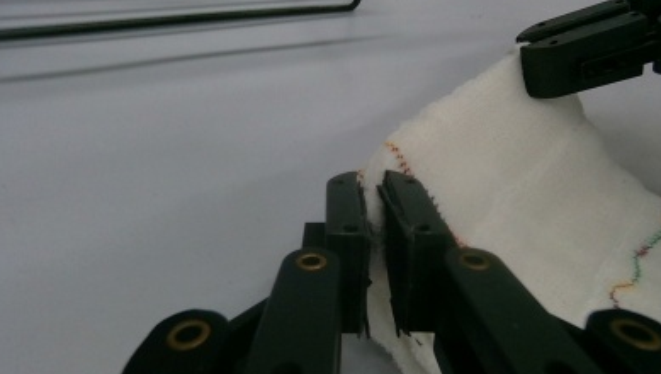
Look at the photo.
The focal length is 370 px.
### what is distance of pixel x=116, y=114 to the camera
Use a full sentence.
The estimated depth of pixel x=116, y=114 from the camera is 5.7 in.

### Compute the norm of the vector from pixel x=517, y=247 to pixel x=651, y=75. Use a full sentence.
The segment joining pixel x=517, y=247 and pixel x=651, y=75 has a length of 9.2 in.

### Give the depth of pixel x=262, y=225 relative to the camera. Use a full sentence.
The distance from the camera to pixel x=262, y=225 is 5.3 in.

### What's the depth of pixel x=395, y=213 in this frame? Use a full sentence.
The camera sees pixel x=395, y=213 at a depth of 3.3 in.

### Pixel x=651, y=75 vs pixel x=199, y=208, which is nearer the lens? Use a full sentence.
Measured from the camera, the closer of pixel x=651, y=75 and pixel x=199, y=208 is pixel x=199, y=208.

